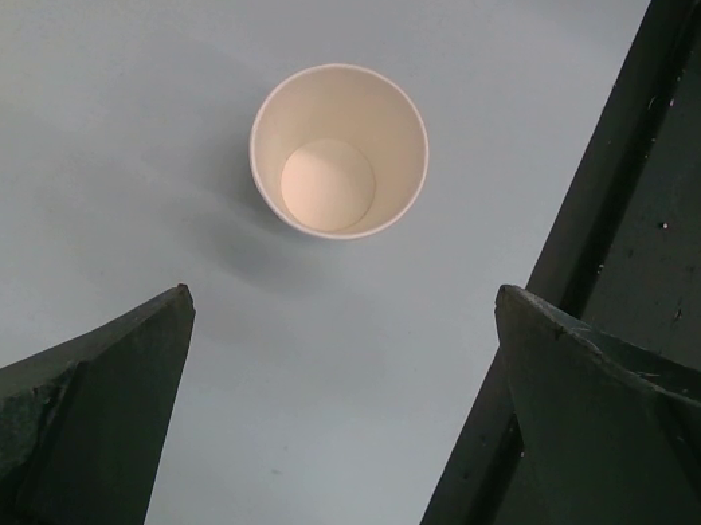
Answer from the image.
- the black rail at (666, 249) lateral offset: Right 0.222m.
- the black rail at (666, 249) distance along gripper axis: 0.141m.
